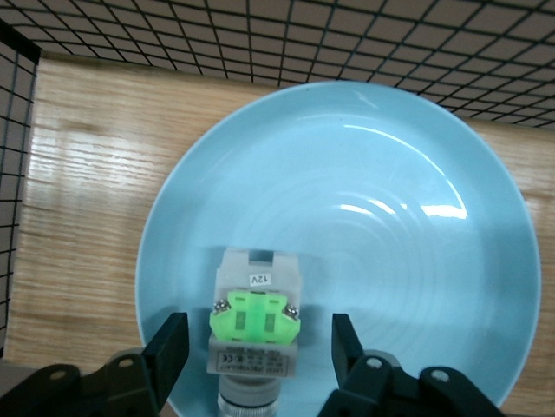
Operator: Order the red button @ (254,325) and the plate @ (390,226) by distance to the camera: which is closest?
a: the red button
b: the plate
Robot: a
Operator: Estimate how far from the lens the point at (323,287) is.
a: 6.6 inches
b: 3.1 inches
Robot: a
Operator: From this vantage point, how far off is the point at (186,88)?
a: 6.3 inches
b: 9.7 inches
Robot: a
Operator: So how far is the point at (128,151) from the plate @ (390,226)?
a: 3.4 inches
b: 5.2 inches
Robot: b
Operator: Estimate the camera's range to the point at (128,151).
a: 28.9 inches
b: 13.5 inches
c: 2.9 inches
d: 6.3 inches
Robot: d
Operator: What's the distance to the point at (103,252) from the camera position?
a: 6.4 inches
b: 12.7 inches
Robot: a
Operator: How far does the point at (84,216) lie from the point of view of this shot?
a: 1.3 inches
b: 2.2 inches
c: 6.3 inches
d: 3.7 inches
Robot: c
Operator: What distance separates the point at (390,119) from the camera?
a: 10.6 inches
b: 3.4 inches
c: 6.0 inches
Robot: c
